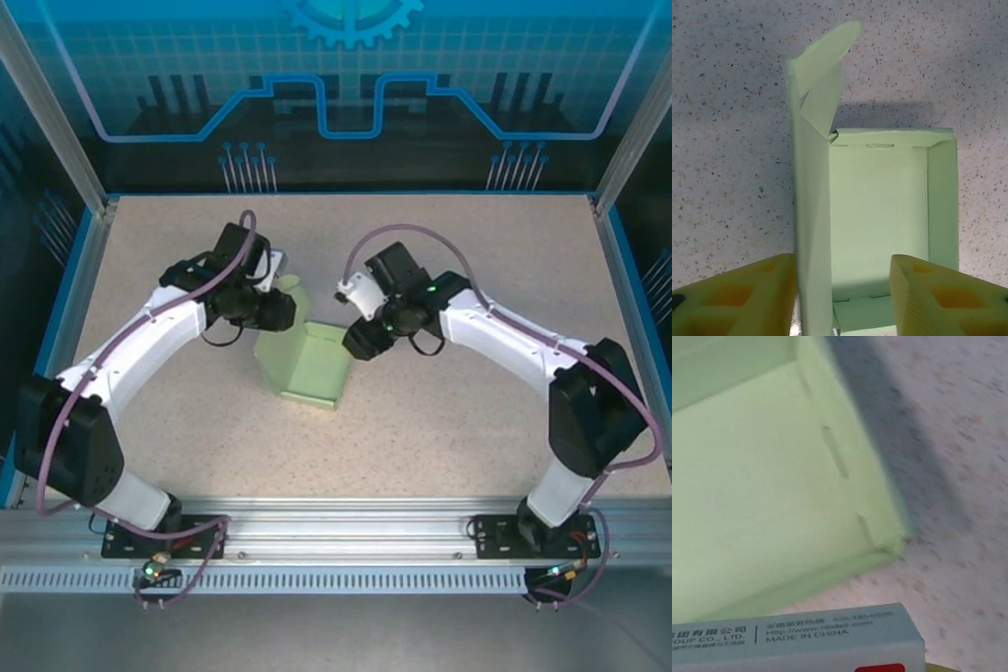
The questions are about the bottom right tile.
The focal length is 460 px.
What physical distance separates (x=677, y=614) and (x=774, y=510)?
6.7 centimetres

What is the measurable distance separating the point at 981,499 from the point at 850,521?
0.196 ft

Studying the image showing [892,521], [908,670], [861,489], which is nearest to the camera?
[908,670]

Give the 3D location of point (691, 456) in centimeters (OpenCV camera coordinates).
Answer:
(-7.2, -2.3, 21.6)

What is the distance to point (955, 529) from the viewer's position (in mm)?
218

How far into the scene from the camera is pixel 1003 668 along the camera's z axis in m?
0.211

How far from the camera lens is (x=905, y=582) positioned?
0.214m

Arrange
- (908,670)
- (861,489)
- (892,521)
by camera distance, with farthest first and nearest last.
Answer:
(861,489), (892,521), (908,670)

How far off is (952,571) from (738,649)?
0.517 ft

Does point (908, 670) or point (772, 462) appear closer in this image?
point (908, 670)

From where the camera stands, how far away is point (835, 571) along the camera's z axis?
20.5cm

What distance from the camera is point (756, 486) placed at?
0.707ft

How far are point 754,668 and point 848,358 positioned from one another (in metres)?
0.184

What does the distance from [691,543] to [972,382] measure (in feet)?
0.499

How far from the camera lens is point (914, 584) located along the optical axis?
21.4cm

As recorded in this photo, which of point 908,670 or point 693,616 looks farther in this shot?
point 693,616

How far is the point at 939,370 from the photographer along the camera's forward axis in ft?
0.745

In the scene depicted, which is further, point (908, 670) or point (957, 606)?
point (957, 606)

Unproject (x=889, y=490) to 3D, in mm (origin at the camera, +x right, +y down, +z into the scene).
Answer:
(17, -5, 175)

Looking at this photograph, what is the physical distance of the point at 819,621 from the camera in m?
0.079

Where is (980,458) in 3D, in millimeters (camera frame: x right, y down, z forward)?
(63, -21, 223)

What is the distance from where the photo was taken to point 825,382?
0.194m

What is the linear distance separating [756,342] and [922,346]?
8.1cm
